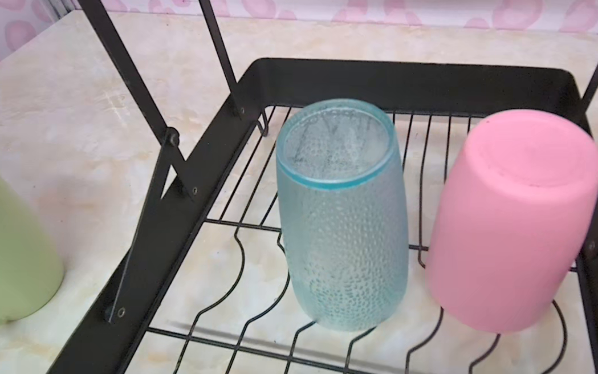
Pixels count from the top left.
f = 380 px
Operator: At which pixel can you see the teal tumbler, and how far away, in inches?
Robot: (x=340, y=218), 6.8 inches
